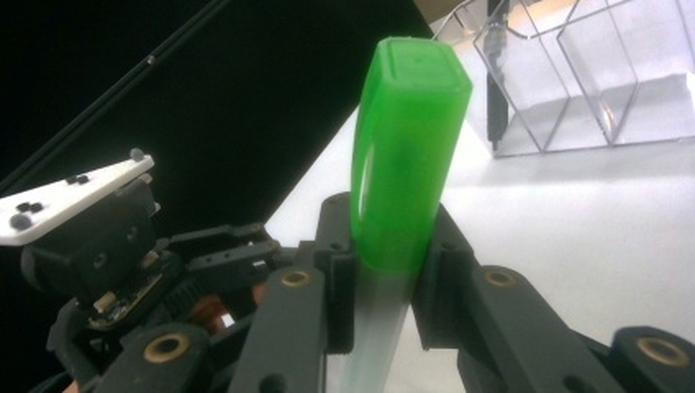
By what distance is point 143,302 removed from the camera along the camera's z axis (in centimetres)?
16.5

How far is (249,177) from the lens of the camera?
1.218 metres

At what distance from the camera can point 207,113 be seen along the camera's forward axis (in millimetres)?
1159

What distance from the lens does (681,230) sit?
159mm

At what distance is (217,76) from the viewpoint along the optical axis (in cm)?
117.5

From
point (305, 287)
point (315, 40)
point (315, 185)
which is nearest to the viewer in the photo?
point (305, 287)

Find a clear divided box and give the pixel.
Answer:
[592, 74]

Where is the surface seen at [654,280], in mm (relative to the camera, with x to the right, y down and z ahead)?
(133, 37, 153)

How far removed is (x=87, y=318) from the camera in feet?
0.518

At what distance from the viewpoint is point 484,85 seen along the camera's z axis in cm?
22.8

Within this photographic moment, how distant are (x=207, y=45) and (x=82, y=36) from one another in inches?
13.32

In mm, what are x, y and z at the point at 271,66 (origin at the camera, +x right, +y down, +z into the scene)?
(-268, -461, 1260)

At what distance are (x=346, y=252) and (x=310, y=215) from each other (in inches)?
14.55

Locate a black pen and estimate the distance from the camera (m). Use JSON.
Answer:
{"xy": [494, 90], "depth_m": 0.226}

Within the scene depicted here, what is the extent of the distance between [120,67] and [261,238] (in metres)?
1.144

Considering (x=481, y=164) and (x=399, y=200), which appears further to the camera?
(x=481, y=164)

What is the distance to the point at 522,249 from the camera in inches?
8.22

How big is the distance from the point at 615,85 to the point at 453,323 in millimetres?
176

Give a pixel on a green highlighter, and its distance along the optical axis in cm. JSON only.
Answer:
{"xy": [405, 164], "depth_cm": 6.8}

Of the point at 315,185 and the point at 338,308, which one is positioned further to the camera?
the point at 315,185
